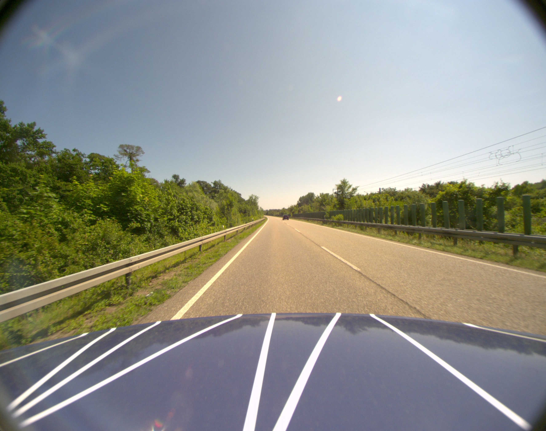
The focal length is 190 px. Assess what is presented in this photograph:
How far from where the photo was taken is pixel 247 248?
10.2 m

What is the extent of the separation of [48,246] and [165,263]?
320cm

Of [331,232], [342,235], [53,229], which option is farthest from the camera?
[331,232]

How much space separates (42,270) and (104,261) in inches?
50.4

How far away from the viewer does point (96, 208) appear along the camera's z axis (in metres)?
8.39

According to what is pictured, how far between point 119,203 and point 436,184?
66622mm

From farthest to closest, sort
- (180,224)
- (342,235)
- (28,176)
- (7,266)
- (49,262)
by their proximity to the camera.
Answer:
(28,176)
(342,235)
(180,224)
(49,262)
(7,266)

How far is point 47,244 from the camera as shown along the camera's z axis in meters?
5.45

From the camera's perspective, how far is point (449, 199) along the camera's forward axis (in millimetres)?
12075

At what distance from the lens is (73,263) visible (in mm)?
5488

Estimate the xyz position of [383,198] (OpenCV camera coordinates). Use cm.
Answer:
(1474, -261, 2573)

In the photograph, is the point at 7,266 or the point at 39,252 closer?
the point at 7,266

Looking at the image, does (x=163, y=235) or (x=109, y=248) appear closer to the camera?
(x=109, y=248)

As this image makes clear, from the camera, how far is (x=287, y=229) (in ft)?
72.4

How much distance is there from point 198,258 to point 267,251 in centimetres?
304

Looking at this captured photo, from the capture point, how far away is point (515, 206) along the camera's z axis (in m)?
30.1

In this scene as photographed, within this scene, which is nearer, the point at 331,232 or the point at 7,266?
the point at 7,266

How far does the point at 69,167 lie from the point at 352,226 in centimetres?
4385

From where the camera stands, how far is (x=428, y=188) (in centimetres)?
5311

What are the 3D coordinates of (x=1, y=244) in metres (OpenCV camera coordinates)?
(-8.26, 0.82, 5.81)

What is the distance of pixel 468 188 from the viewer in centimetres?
1145

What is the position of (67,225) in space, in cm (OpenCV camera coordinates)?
(-673, 24, 626)

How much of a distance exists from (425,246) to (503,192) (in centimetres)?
643
